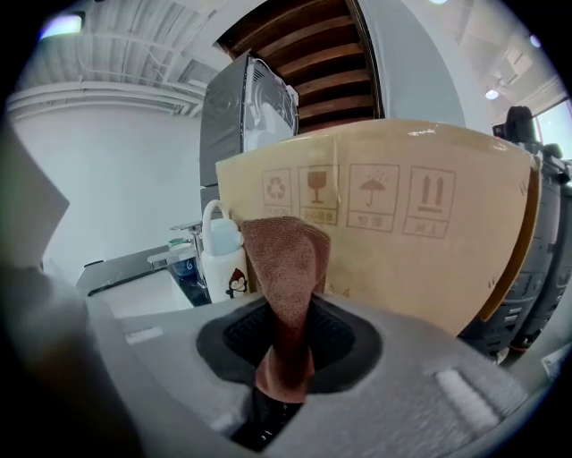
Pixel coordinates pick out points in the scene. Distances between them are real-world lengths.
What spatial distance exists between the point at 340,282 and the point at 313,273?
104mm

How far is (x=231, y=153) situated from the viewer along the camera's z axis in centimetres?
61.2

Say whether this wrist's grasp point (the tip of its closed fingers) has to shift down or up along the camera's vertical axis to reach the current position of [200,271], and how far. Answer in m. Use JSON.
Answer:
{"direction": "down", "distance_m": 0.066}

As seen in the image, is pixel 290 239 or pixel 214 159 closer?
pixel 290 239

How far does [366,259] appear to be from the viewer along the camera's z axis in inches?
5.58

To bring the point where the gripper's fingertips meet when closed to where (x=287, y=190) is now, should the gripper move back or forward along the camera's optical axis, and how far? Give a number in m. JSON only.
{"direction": "forward", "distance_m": 0.064}

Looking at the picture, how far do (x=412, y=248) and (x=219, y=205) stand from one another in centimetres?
28.6

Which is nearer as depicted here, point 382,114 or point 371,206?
point 371,206

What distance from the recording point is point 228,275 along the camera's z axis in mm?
211

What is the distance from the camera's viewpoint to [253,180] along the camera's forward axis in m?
0.198

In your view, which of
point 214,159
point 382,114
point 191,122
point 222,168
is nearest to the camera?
point 222,168

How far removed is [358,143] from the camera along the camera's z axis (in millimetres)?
113

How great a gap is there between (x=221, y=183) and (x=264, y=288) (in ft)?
0.779

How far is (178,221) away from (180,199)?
35.2cm

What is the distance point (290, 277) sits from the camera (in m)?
0.086

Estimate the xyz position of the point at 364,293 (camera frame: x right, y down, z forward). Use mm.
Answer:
(101, 93, 155)

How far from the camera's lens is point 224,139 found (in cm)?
62.4

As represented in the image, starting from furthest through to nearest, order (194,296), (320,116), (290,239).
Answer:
(320,116)
(194,296)
(290,239)

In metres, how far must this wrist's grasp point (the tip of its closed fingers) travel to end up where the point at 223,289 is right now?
0.163

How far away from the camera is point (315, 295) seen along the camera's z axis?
9.2cm

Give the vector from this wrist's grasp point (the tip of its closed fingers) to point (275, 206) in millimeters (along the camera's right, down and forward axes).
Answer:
(-11, -79, 81)

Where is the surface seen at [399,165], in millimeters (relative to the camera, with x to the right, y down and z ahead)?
(105, -55, 100)

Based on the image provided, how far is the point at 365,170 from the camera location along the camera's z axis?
118 mm

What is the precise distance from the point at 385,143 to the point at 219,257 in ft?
0.872

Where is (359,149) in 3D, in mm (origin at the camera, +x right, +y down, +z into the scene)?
(70, -74, 115)

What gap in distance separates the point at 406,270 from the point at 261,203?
0.210 m
